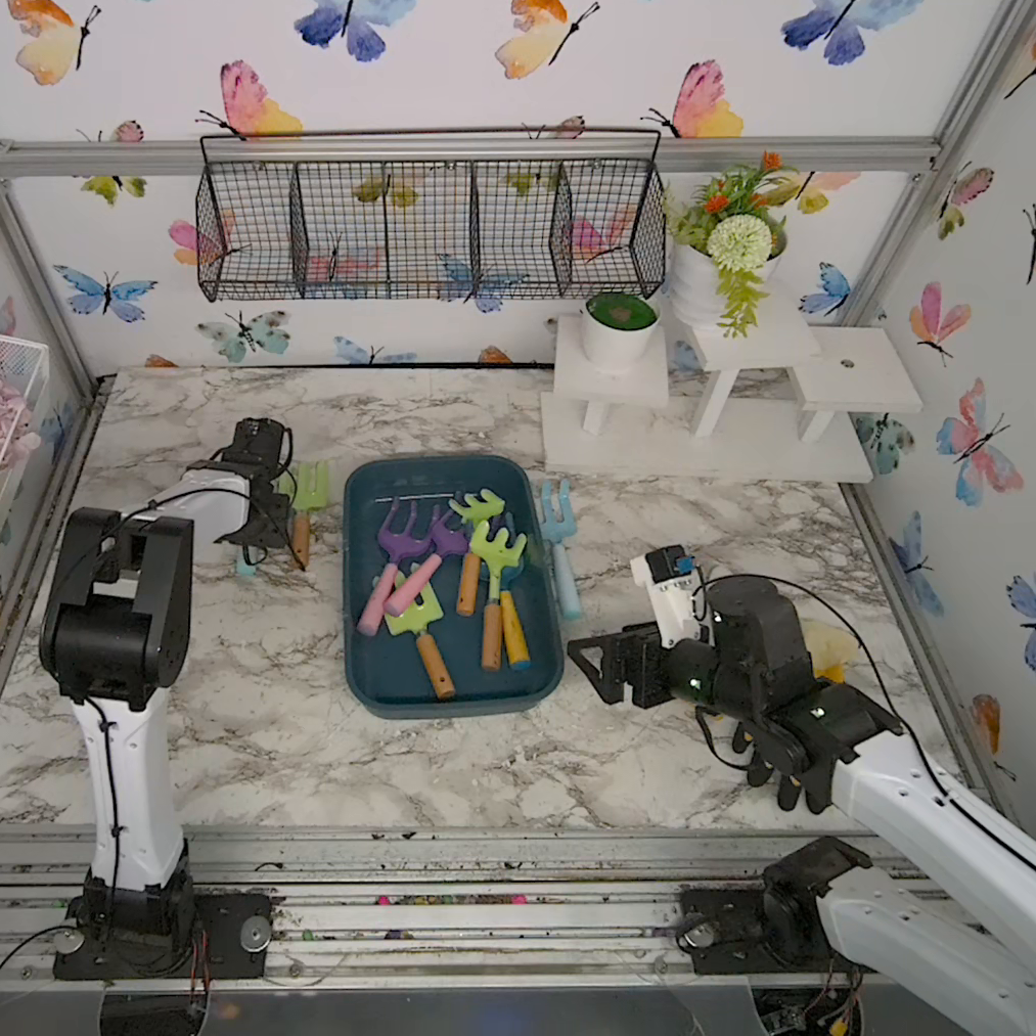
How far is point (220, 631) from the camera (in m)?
0.962
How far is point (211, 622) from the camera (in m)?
0.975
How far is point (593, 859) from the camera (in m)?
0.822
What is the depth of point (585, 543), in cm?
104.7
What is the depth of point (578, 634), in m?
0.964
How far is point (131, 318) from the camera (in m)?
1.187
